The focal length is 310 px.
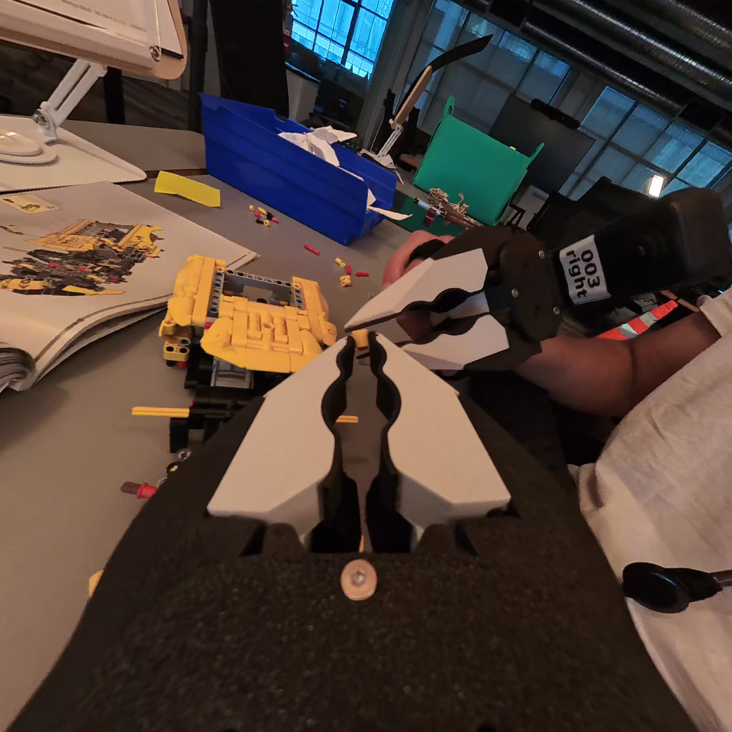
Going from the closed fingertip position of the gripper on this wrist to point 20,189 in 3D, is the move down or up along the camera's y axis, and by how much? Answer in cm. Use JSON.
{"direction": "up", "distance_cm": 15.5}

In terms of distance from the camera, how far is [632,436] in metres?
0.292

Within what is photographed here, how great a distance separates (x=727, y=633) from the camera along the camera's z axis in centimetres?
18.8

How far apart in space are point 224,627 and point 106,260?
1.084ft

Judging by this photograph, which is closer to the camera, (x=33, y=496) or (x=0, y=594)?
(x=0, y=594)

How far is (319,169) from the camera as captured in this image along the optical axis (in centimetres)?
45.1

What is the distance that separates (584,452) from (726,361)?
0.180 meters

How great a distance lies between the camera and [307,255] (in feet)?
1.432

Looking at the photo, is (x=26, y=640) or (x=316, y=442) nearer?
(x=316, y=442)

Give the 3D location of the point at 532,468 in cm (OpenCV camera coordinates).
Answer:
(3.9, 2.4, 7.3)

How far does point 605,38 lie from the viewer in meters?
3.989

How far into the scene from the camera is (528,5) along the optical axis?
14.276ft

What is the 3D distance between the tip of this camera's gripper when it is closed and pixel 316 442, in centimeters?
8.2

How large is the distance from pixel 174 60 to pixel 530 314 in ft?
1.626

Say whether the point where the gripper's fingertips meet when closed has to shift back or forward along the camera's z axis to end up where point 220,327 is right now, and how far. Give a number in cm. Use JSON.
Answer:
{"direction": "forward", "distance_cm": 2.0}

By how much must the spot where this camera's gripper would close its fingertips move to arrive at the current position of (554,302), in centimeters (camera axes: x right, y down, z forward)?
(13.1, -3.0, 6.2)

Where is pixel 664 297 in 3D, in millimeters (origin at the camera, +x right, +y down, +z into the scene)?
(2855, -650, 2935)

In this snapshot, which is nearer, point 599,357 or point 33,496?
point 33,496

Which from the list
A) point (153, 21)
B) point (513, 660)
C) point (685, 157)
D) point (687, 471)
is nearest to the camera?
point (513, 660)

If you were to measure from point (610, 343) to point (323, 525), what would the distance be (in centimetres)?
39.0

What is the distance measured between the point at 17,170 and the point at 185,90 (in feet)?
17.931

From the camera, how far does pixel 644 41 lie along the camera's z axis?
12.180ft

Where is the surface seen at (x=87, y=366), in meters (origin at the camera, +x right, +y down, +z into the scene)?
(-0.180, 0.001, 0.198)

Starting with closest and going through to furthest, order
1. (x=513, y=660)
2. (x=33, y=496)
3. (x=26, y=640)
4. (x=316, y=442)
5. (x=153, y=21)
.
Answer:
(x=513, y=660), (x=316, y=442), (x=26, y=640), (x=33, y=496), (x=153, y=21)

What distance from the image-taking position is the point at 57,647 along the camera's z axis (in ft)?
0.379

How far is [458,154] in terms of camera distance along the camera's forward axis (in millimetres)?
1201

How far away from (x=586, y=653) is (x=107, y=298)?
0.292 meters
